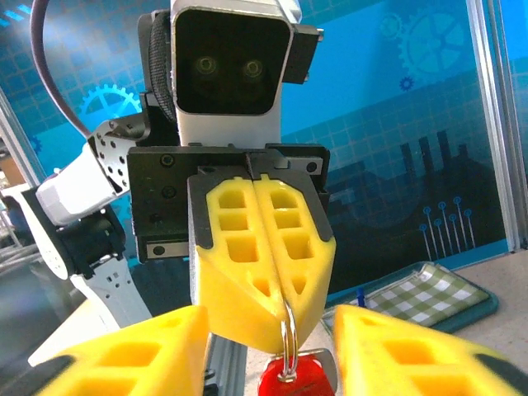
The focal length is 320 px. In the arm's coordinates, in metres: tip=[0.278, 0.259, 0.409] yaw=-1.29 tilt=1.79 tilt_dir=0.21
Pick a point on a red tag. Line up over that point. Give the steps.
Red tag: pixel (289, 381)
Spot straight below the gripper: (270, 321)
Gap right in the picture ≈ 0.001 m
Gap up in the picture ≈ -0.005 m
Picture right, in the arm's axes = (cos(yaw), sin(yaw)) = (cos(-1.29), sin(-1.29)) = (0.277, -0.961)
Picture up, in the arm's axes = (-sin(yaw), cos(yaw)) = (0.961, 0.277)
Move = gap right × picture right + gap up × picture up = 0.001 × (0.277, -0.961) + (-0.005) × (0.961, 0.277) = (-0.005, -0.002) m
Target = tip + move = (0.278, 0.259) + (-0.005, -0.002) = (0.273, 0.257) m
Distance to move = √((-0.005)² + (-0.002)²) = 0.005 m
Lined up to begin with (within 0.02 m)? 0.005 < 0.02, so yes
